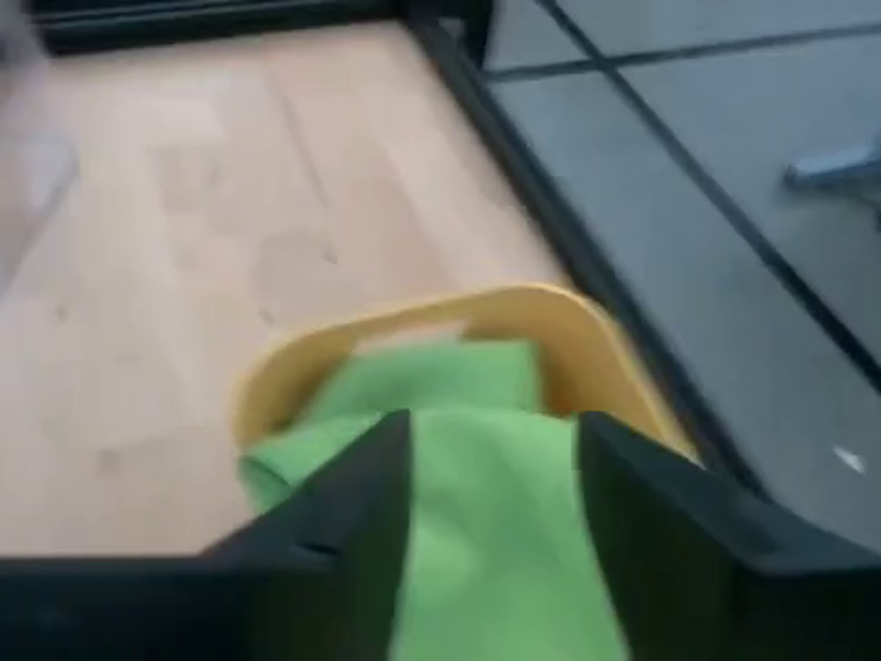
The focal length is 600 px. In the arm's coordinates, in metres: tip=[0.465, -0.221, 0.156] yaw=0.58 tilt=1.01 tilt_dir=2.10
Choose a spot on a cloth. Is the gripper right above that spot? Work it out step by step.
Cloth: at (505, 599)
Spot straight below the gripper: (455, 558)
Error right in the picture ≈ 0.014 m
Error up in the picture ≈ -0.010 m
Picture right, in the arm's axes = (cos(yaw), sin(yaw)) = (cos(0.58), sin(0.58)) = (0.836, 0.548)
Picture up, in the arm's axes = (-sin(yaw), cos(yaw)) = (-0.548, 0.836)
Move = error right × picture right + error up × picture up = 0.014 × (0.836, 0.548) + (-0.010) × (-0.548, 0.836) = (0.017, -0.001) m
Target = tip + move = (0.465, -0.221) + (0.017, -0.001) = (0.482, -0.222) m
Distance to move = √(0.017² + (-0.001)²) = 0.017 m
Lined up (within 0.02 m)? 0.017 < 0.02, so yes
